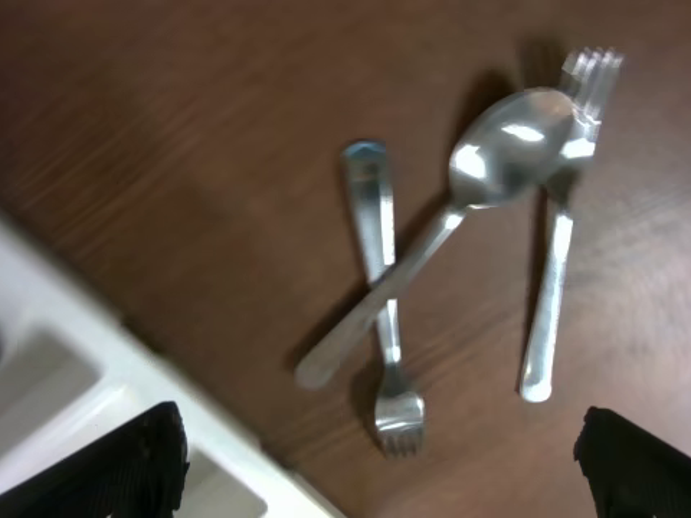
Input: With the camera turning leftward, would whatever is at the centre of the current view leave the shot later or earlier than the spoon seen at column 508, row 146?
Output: later
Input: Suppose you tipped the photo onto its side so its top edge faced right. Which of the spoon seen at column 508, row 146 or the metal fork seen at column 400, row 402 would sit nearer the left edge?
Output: the metal fork
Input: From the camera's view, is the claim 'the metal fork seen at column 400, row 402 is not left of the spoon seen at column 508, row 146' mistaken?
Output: yes
